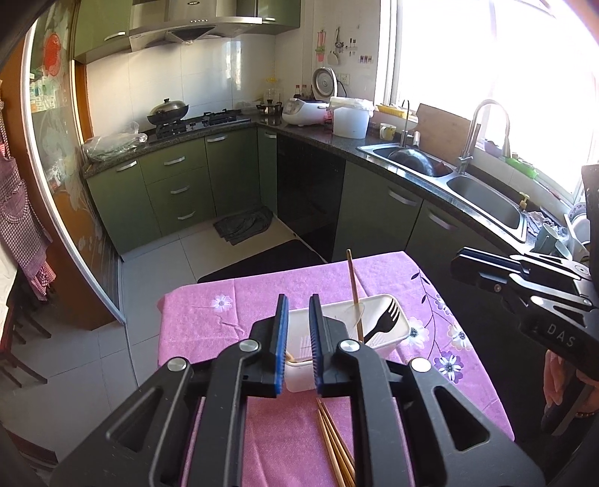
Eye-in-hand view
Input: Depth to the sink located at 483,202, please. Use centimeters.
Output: 78
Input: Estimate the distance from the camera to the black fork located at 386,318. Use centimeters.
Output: 25
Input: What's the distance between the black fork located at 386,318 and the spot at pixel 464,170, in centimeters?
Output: 107
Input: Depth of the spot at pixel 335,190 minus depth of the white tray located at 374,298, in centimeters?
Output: 85
